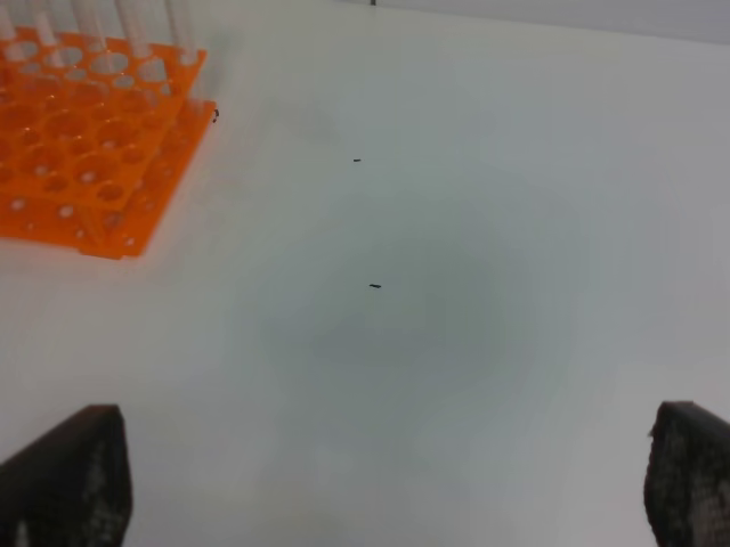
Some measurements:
Q: Which is farther from the spot the photo was taken from, point 680,112 or point 155,520?
A: The more distant is point 680,112.
Q: What is the distance between the camera and point 100,259 (centimetres)?
A: Looks like 48.5 centimeters.
Q: Let me check the distance from point 680,112 to point 481,302. Answer in centimetres.
A: About 28.4 centimeters, straight-line.
